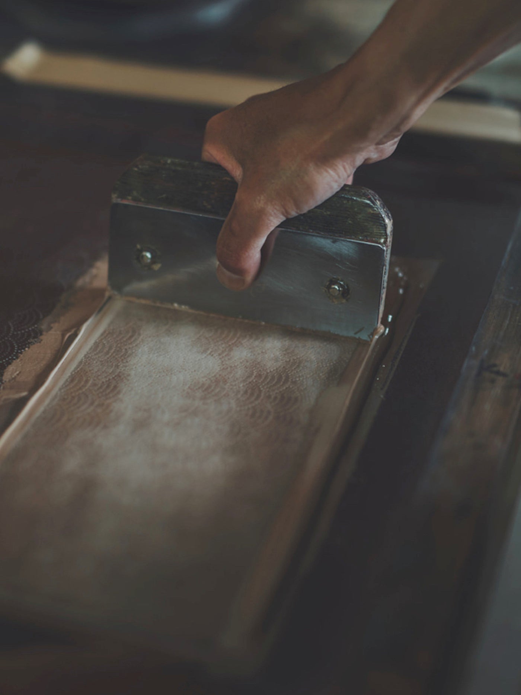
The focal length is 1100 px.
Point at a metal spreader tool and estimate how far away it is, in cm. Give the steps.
Position in the image: (294, 272)
Opposite edges: (111, 222), (386, 281)
Size in the image = sqrt((386 - 111)^2 + (281 - 222)^2) = 281 px
Real size ≈ 20.0 cm
Distance from the camera = focal length * real size / size in the image = 1100 * 20.0 / 281 = 78.3 cm
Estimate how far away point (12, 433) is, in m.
0.701
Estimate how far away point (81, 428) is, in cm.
70.5
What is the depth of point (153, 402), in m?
0.726
